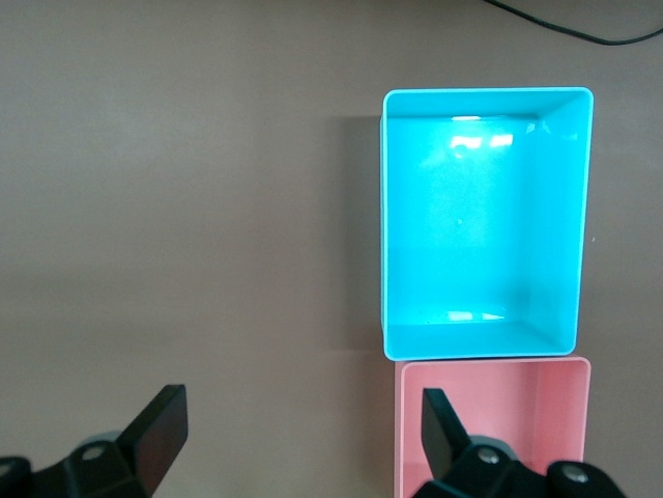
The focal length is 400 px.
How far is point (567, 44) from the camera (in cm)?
53.9
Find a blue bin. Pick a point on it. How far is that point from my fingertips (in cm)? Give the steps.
Where the fingertips would meet: at (307, 396), depth ≈ 16.4 cm
Blue bin: at (487, 166), depth ≈ 56.0 cm
Ahead = object depth - fingertip depth = 56.0 - 16.4 = 39.6 cm
Right of the fingertips ≈ 22.6 cm
Down from the fingertips ≈ -17.8 cm
Straight-line distance = √(ahead² + right² + down²) = √(39.6² + 22.6² + (-17.8)²) = 48.9 cm
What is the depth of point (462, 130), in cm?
55.3
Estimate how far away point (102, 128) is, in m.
0.545
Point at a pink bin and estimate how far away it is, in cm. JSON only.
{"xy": [523, 402], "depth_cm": 60.9}
